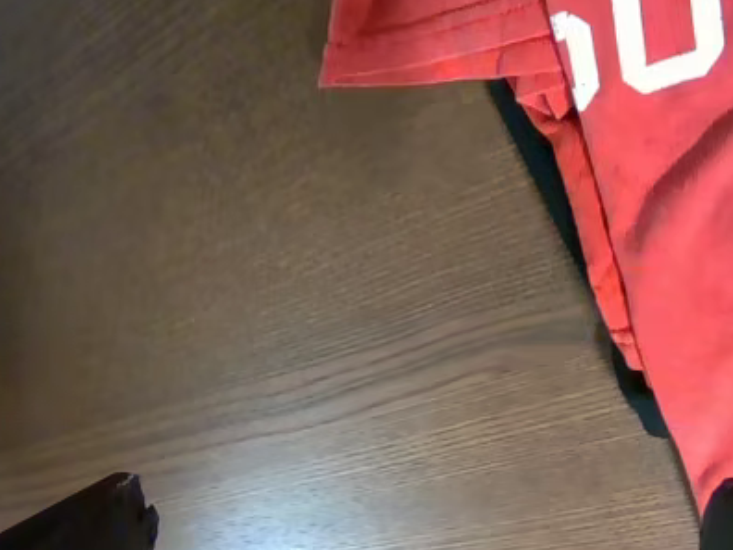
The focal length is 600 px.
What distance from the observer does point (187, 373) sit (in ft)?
1.02

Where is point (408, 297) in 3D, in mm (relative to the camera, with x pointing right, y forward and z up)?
(18, 250, -9)

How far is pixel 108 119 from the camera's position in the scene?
29.1 centimetres

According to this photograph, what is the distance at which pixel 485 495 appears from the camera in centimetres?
25.9

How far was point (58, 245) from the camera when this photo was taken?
324mm

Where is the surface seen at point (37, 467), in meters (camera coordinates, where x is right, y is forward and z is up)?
(-0.197, 0.379, -0.116)

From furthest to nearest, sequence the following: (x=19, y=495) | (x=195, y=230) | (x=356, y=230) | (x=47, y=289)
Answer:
(x=19, y=495), (x=47, y=289), (x=195, y=230), (x=356, y=230)

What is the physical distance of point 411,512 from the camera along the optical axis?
0.28m

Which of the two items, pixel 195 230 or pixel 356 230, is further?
pixel 195 230

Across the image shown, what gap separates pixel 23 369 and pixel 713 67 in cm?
37.1

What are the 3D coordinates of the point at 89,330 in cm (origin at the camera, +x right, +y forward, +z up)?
(-14.4, 33.1, -3.0)

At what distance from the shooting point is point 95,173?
0.991ft

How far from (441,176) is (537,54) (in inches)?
2.42

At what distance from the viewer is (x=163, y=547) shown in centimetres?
35.2

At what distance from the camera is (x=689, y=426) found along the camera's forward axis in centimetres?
19.4

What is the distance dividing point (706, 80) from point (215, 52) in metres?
0.19

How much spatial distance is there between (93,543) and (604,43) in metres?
0.17

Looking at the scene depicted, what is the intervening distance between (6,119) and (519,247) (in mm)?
262

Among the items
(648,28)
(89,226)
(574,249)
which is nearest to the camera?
(648,28)

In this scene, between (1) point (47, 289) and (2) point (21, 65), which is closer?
(2) point (21, 65)

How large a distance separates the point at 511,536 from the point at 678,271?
0.480 feet

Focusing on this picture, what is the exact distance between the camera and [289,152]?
256 millimetres

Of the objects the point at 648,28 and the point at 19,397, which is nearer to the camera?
the point at 648,28
